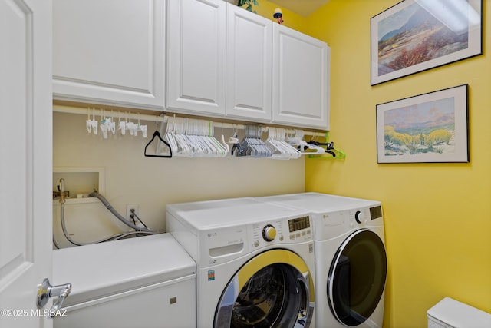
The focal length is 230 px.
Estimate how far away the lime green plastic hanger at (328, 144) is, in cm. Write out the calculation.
Opposite edges: (308, 155), (345, 157)
Real span ≈ 31.9 cm
Apparent span = √((345 - 308)² + (157 - 155)²) = 37 px
Depth = focal length · real span / apparent span = 230 · 31.9 / 37 = 198.3 cm
